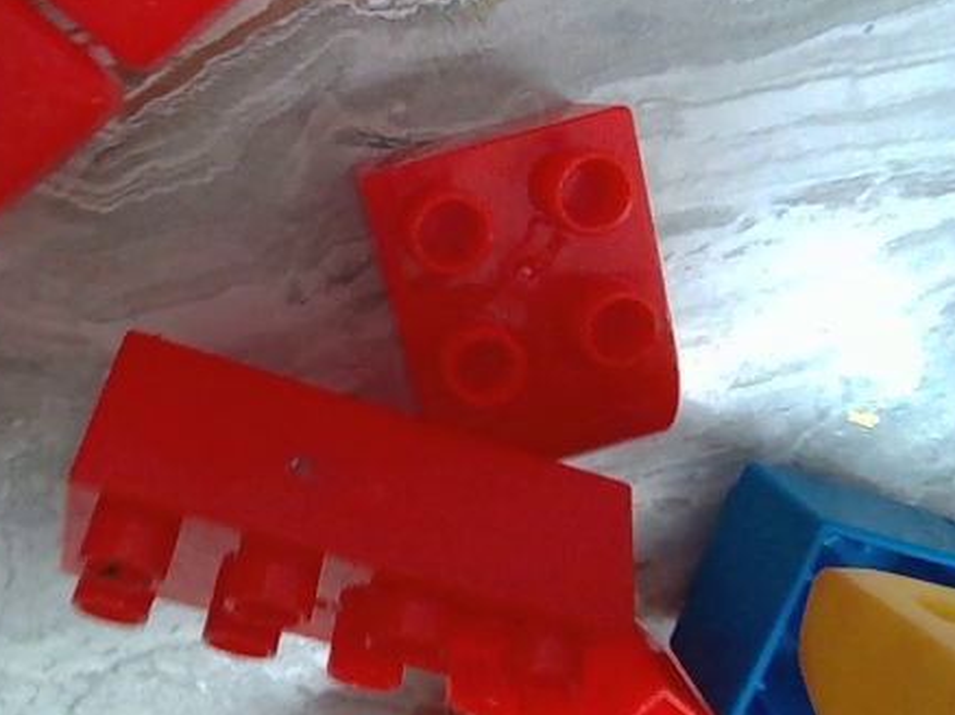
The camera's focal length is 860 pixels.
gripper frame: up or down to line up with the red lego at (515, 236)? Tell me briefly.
Shift up.
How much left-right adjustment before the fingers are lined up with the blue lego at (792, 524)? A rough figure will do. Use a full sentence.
Seen from the wrist camera, the blue lego at (792, 524) is offset from the fingertips by 5 cm right.
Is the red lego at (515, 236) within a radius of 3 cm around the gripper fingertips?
no
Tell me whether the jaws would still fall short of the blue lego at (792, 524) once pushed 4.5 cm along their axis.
no
